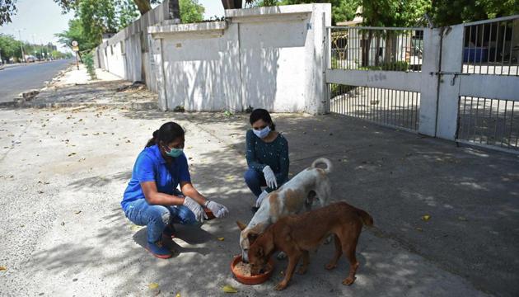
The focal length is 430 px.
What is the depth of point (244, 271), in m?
3.357
